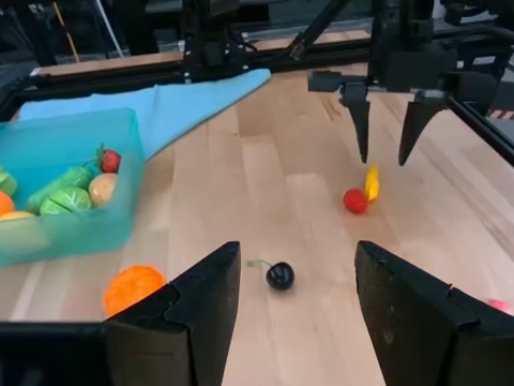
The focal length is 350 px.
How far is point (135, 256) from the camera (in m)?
0.35
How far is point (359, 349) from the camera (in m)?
0.27
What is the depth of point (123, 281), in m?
0.28
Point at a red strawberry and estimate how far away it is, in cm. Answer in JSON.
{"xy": [354, 197], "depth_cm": 37.1}
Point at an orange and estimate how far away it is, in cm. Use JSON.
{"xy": [138, 282], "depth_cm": 28.2}
